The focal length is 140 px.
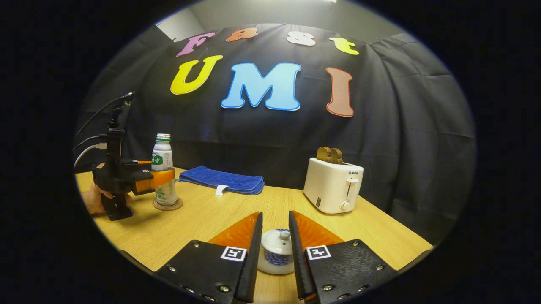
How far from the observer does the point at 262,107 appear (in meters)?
0.550

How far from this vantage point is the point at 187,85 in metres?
0.522

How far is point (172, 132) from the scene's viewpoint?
58.1 centimetres

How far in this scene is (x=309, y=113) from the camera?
54.9cm

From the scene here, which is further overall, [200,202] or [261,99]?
[261,99]

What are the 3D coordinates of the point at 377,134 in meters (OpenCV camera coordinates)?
(0.522, -0.114, 0.493)

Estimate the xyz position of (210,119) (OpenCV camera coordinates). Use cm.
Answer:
(-28.8, -19.4, 56.6)

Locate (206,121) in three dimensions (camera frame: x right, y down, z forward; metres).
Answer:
(-0.307, -0.185, 0.568)

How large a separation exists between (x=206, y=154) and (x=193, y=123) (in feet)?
0.632

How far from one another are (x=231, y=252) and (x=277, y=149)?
52.7cm

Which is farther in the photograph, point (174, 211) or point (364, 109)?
point (364, 109)

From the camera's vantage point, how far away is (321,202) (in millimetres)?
339

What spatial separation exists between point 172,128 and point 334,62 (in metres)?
1.015

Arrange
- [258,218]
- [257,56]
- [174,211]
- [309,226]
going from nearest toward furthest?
[309,226] < [258,218] < [174,211] < [257,56]

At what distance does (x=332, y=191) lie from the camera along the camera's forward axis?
0.319 metres

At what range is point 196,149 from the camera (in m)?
0.600

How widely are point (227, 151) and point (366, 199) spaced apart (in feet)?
2.346

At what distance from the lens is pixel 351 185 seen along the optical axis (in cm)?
30.9

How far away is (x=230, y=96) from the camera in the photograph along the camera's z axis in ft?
1.786

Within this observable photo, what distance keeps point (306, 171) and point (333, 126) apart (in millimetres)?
268

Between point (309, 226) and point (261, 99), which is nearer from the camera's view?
point (309, 226)

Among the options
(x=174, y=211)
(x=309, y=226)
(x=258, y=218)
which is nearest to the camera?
(x=309, y=226)

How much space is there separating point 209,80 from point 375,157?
3.076 ft
